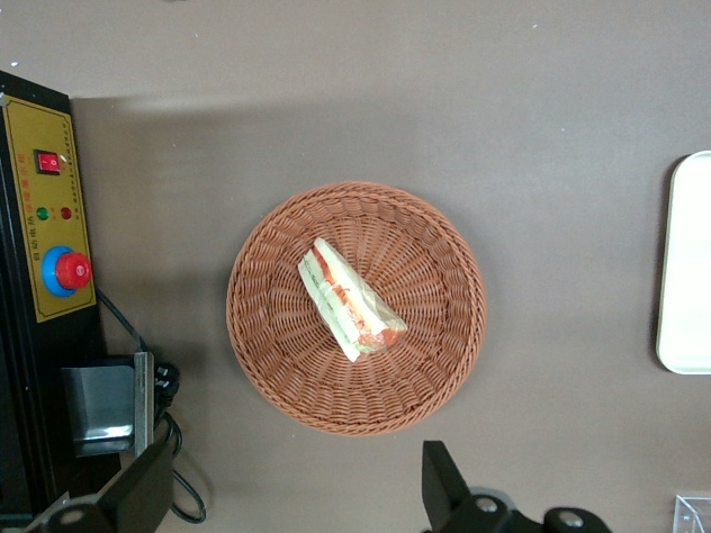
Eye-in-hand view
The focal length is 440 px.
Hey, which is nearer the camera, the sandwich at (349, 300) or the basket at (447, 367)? sandwich
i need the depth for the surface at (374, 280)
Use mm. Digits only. 524
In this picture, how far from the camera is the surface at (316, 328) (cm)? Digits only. 54.1
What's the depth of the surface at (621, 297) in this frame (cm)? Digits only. 52.7
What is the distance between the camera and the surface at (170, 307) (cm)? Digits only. 56.4
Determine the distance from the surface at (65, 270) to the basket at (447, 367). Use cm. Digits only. 44.5
